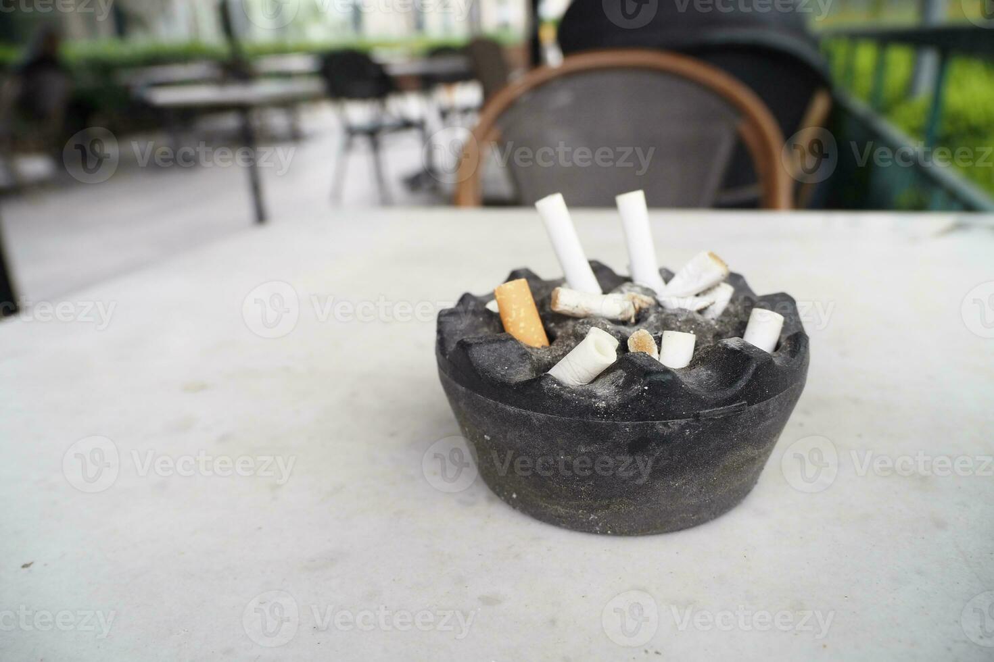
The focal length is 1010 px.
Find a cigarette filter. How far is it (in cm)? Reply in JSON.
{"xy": [639, 240], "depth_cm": 38.4}
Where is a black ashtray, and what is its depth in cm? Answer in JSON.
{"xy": [623, 411], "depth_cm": 30.8}
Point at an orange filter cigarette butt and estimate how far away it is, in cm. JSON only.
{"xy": [521, 313], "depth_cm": 34.7}
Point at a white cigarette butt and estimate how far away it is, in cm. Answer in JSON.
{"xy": [598, 304], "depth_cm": 35.2}
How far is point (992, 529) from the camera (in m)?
0.342
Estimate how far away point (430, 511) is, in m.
0.359
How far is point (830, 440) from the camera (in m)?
0.398
